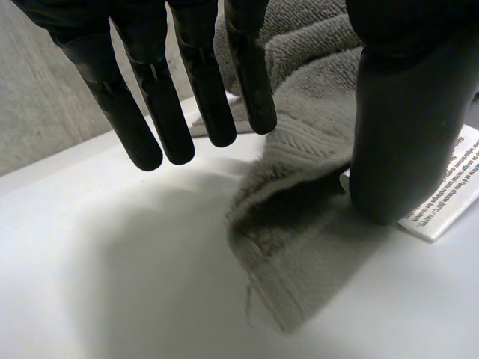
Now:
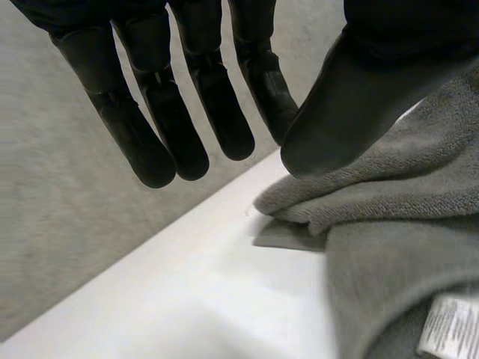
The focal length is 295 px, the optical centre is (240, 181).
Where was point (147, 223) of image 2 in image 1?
[65, 128]
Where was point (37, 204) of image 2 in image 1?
out of view
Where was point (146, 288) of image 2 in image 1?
[28, 194]
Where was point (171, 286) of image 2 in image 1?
[60, 191]
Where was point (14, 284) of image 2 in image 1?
out of view
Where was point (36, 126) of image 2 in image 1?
out of view
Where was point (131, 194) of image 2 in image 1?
[41, 85]
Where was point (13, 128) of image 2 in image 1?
out of view
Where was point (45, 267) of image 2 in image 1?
out of view
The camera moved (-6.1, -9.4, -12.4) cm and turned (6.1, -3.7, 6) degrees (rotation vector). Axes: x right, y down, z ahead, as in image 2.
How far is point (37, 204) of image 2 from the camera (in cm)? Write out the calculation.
In image 1: out of view, so can't triangulate
Depth ~ 49.7 cm
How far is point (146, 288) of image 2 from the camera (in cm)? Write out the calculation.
In image 1: (28, 194)
Lens distortion: small
Corrected for the turn = (28, 194) rotated by (-6.1, 3.7, -6) degrees = (57, 245)
Disparity in x = 57 - 146 = -89 px
Pixels from centre = 57 - 240 = -183 px
Depth = (focal length * move right - pixels from centre * move ahead) / disparity = (295 * (-6.1) - (-183) * (-12.4)) / (-89) = (-1799.5 - 2269.2) / (-89) = -4068.7 / (-89) = 45.7 cm
